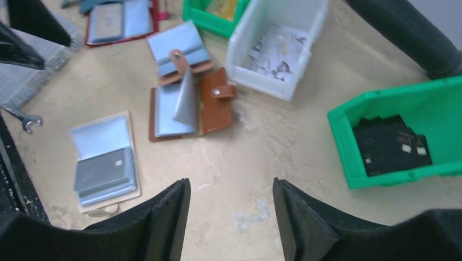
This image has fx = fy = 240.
Operator: How far left or right of the fingertips is the brown wallet near <217, 92>? Measure in centimeters. Round it. Just the number. Positive means left.
Robot: 2
Operator: tcp to the brown wallet near <217, 92> along the approach axis, how far
Measure in centimeters. Round it. Just the number.
Robot: 24
